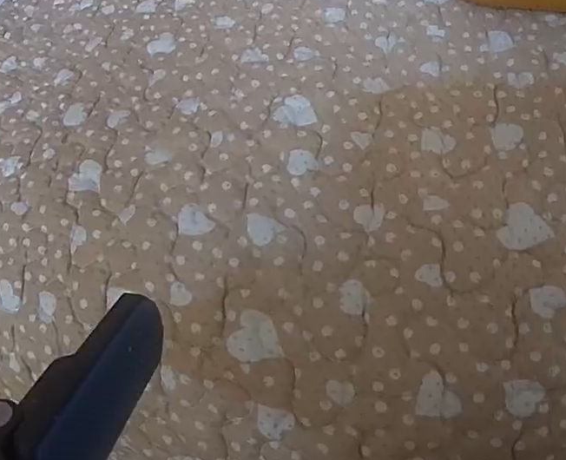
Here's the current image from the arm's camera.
the beige heart-patterned bedspread at x=352, y=123 distance to camera ... 21cm.
the spot at pixel x=74, y=373 distance to camera ... 9cm.
the spot at pixel x=142, y=271 distance to camera ... 19cm.
the spot at pixel x=161, y=276 distance to camera ... 19cm.
